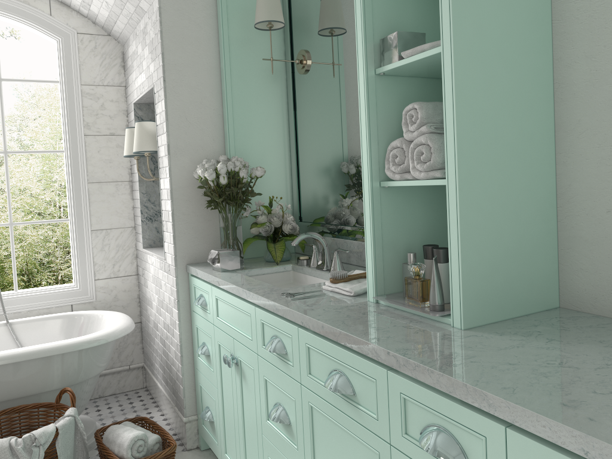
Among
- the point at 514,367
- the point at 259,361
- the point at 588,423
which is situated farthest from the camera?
the point at 259,361

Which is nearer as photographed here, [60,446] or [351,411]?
[351,411]

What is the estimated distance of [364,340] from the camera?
153 centimetres

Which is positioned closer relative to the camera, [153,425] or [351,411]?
[351,411]

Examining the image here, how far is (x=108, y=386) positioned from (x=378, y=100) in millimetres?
3375

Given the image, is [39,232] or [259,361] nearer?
[259,361]

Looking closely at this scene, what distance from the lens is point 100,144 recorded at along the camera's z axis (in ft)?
13.4

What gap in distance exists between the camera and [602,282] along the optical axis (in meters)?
1.65

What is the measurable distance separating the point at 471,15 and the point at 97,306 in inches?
140

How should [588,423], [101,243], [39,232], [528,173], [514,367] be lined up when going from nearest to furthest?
[588,423]
[514,367]
[528,173]
[101,243]
[39,232]

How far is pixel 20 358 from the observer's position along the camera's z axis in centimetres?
289

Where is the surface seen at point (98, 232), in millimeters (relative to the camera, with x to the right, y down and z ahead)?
(-1606, 194, 4107)

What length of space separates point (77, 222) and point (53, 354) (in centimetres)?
132

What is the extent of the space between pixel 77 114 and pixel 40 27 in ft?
2.19

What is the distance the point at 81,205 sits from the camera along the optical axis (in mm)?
4043

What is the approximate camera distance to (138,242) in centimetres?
415

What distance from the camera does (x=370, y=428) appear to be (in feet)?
5.09

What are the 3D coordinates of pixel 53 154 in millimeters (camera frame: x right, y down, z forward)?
(-4076, -851, 8548)

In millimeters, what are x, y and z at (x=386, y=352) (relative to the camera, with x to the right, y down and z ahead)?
(219, 396, 1444)

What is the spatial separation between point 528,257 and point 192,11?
2.45m

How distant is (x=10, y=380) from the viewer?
293 cm

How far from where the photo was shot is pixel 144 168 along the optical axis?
399cm

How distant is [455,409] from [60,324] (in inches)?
128
